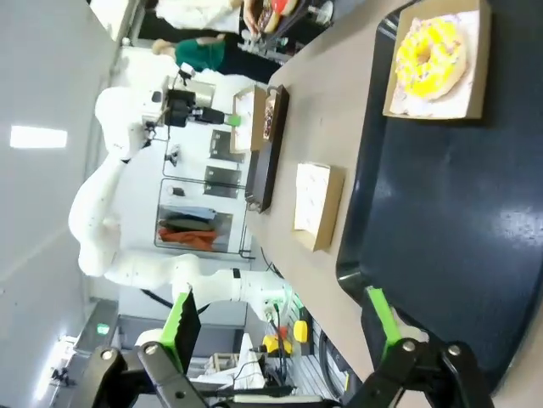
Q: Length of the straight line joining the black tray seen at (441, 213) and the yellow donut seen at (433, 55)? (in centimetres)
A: 16 centimetres.
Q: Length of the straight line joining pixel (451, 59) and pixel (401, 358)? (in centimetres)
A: 27 centimetres.
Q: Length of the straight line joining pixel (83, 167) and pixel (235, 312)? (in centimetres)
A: 297 centimetres.
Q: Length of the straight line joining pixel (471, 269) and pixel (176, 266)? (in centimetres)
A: 91 centimetres.
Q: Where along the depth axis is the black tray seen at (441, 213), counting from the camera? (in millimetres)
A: 273 millimetres.
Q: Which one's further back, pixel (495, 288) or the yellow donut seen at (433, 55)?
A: The yellow donut seen at (433, 55).
